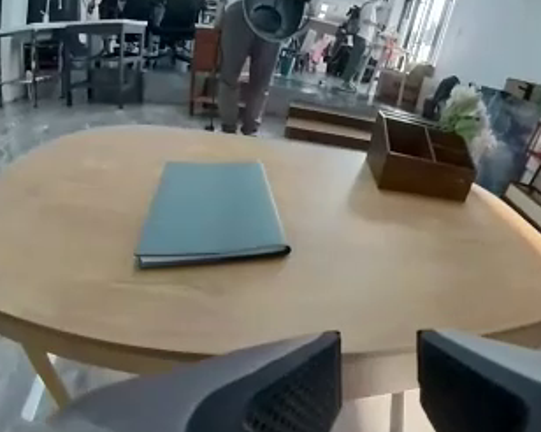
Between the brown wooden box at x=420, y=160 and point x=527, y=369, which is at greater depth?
brown wooden box at x=420, y=160
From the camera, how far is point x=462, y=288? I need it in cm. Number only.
23.7
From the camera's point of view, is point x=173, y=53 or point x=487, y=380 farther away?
point x=173, y=53
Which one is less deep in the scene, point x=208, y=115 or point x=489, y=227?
point x=489, y=227
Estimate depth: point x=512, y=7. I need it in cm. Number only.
137.2
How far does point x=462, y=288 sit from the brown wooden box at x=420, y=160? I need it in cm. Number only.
24.5
